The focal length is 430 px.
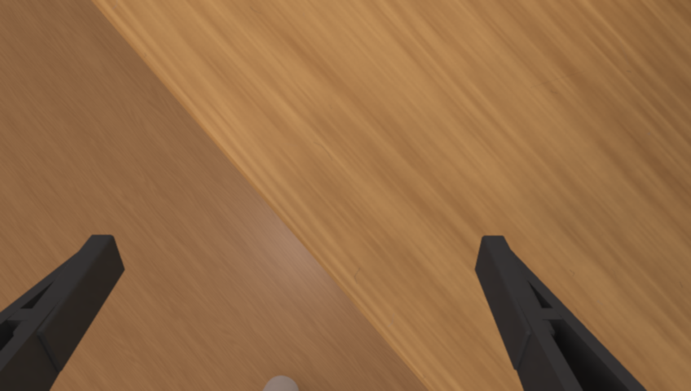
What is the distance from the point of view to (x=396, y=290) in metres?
0.175

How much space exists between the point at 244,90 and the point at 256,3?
0.036 m

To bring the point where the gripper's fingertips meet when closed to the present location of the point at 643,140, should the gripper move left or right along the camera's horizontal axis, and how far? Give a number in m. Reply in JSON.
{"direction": "right", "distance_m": 0.126}

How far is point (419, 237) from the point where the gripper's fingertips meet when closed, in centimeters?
7.4

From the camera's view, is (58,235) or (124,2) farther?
(58,235)

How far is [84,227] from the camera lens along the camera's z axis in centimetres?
114.3

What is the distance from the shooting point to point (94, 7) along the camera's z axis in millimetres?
1132

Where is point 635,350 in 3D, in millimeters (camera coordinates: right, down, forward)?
(112, 60, 167)

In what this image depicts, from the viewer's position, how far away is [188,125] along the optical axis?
3.654 ft

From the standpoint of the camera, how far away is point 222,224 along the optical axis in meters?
1.109

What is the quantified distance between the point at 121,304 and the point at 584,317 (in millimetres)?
1208

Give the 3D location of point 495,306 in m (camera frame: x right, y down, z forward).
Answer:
(0.035, 0.026, 0.101)

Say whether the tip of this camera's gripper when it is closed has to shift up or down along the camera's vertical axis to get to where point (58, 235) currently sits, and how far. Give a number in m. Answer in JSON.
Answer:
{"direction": "down", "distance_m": 0.092}

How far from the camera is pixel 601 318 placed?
0.552ft

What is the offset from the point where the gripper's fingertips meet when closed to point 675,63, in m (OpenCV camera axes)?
(0.138, -0.065, 0.051)

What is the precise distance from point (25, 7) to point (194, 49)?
1.321 meters

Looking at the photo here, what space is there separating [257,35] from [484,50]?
3.62 inches

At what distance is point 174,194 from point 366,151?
1046 mm

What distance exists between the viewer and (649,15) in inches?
6.51

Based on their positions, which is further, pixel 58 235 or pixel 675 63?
pixel 58 235

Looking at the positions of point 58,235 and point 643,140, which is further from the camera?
point 58,235

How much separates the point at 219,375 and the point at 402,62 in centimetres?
112.8

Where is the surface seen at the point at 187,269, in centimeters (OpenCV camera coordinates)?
(-41.0, 19.1, 111.9)

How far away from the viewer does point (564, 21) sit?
16.8 centimetres

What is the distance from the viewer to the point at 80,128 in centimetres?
114.0
